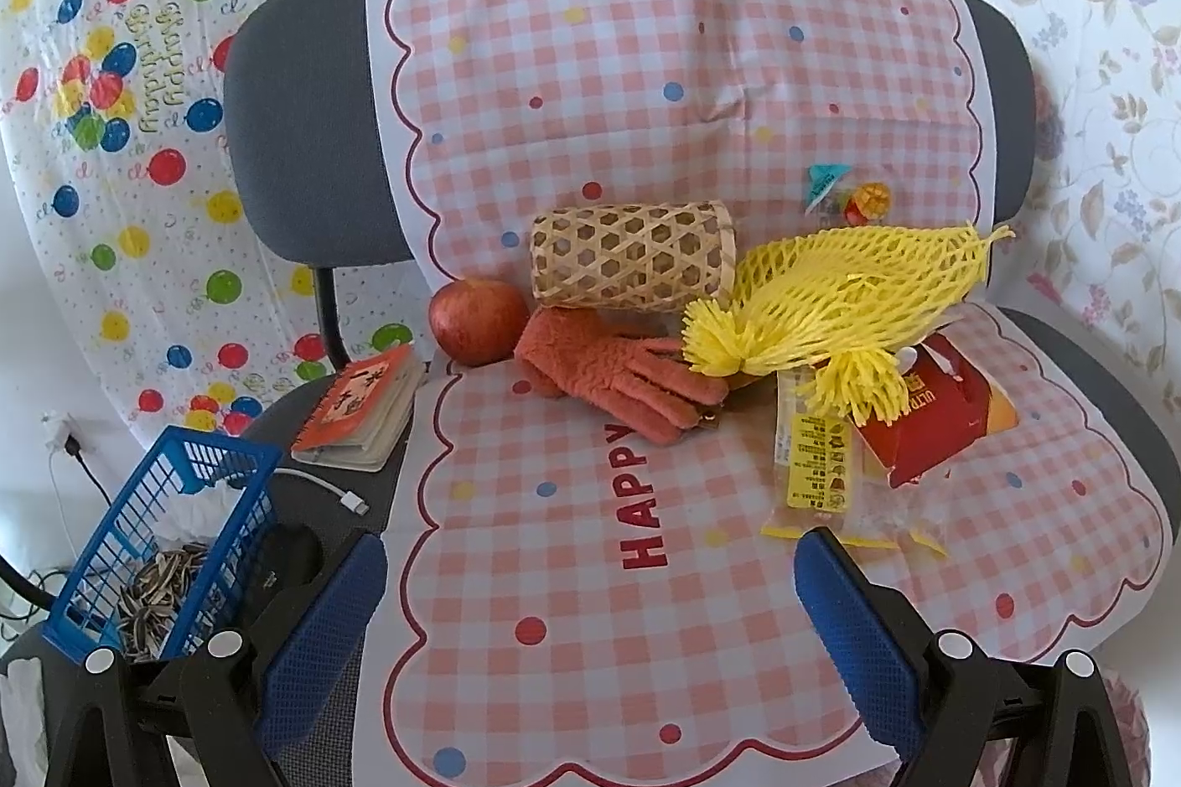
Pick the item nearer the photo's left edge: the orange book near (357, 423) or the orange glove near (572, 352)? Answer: the orange book
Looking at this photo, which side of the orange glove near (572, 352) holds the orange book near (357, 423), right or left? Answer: left
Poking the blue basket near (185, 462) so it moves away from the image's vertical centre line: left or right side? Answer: right
